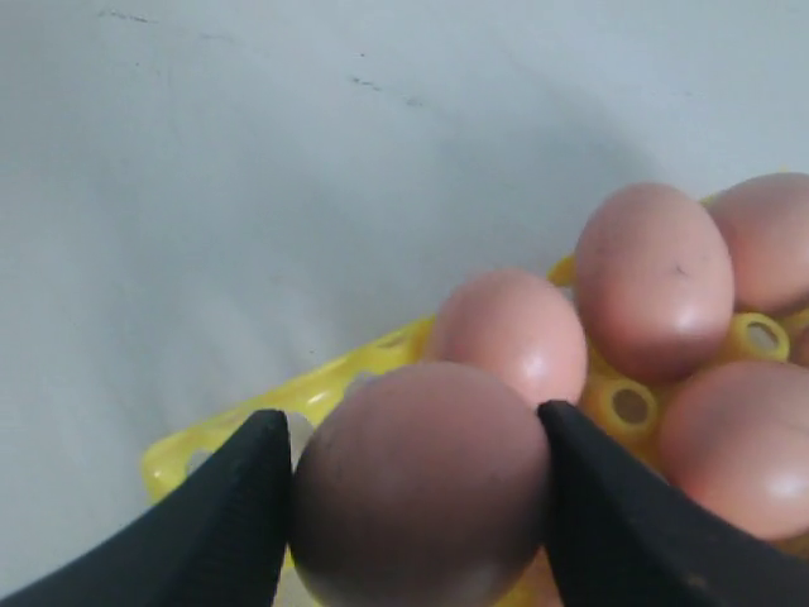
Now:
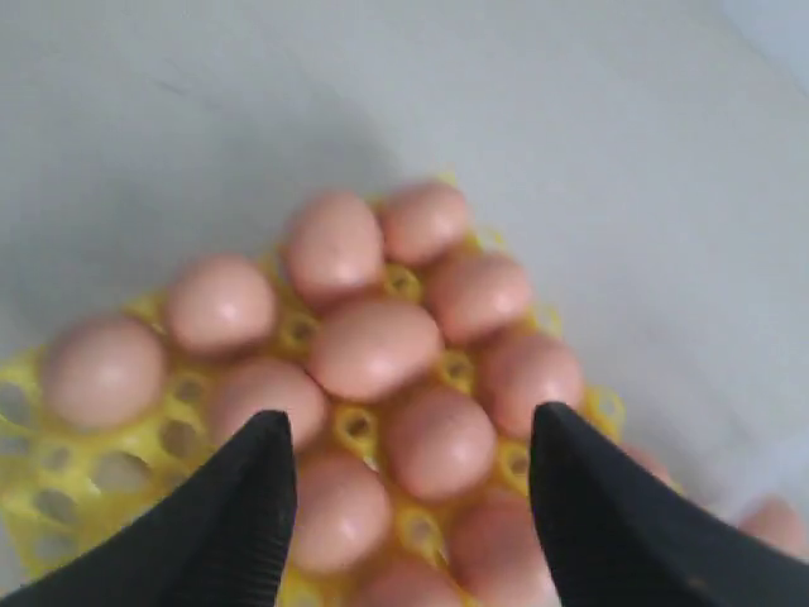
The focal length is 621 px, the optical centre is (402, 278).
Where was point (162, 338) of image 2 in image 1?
hidden
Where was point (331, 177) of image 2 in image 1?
[583, 205]
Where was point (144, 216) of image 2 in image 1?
[356, 245]
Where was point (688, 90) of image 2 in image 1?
out of view
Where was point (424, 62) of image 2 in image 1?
[682, 74]
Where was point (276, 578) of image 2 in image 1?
on the gripper
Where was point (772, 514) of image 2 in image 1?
out of view
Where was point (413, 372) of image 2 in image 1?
out of view
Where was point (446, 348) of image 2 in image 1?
out of view
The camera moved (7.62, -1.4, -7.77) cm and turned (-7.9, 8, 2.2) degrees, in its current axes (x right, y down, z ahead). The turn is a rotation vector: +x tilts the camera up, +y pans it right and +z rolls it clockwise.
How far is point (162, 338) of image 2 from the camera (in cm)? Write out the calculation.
Match in image 1: hidden, so can't triangulate
Estimated depth: about 24.8 cm
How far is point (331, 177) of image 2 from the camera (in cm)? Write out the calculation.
Match in image 1: (583, 205)
Lens distortion: small
With the camera's turn undone = (583, 205) rotated by (7.9, -8, -2.2) degrees = (491, 114)
Disparity in x = 491 - 331 = 160 px
Pixels from centre = 491 - 402 = 89 px
Depth = (focal length * move right - pixels from centre * move ahead) / disparity = (621 * 7.62 - 89 * (-7.77)) / 160 = (4732.02 - (-691.53)) / 160 = 5423.55 / 160 = 33.9 cm
